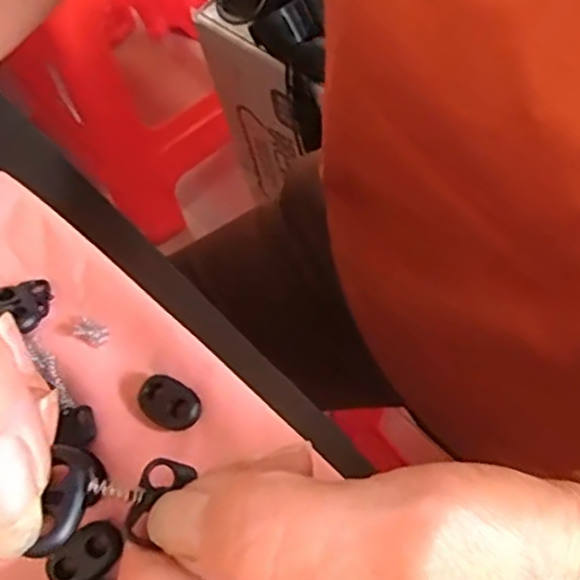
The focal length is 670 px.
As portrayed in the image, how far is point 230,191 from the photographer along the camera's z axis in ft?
3.860

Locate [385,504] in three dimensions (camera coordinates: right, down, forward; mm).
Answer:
(17, 38, 117)

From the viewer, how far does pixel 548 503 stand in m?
0.130

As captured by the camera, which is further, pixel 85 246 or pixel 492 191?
pixel 85 246

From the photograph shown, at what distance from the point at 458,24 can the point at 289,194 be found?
0.915 feet

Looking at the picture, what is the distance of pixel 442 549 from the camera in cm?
11.5

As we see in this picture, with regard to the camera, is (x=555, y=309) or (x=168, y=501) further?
(x=555, y=309)

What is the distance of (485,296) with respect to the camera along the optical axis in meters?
0.266

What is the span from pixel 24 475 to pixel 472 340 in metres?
0.210

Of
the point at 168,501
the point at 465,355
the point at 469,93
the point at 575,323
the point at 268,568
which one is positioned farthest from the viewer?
the point at 465,355

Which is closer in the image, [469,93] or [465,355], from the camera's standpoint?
[469,93]

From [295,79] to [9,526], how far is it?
60.6 centimetres

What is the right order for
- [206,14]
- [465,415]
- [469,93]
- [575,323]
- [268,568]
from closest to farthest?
[268,568] < [469,93] < [575,323] < [465,415] < [206,14]

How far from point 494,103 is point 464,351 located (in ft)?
0.442

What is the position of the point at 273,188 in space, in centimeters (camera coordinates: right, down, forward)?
(-1.9, -13.5, 90.7)

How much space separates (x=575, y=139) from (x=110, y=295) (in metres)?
0.163

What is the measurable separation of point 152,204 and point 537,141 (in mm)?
920

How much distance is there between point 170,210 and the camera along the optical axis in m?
1.097

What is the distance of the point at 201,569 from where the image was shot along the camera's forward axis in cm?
12.8

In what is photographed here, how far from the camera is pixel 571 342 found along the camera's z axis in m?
0.239

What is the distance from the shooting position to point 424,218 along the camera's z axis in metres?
0.271

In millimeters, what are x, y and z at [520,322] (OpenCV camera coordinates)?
(92, 13, 257)

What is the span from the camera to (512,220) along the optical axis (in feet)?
0.746
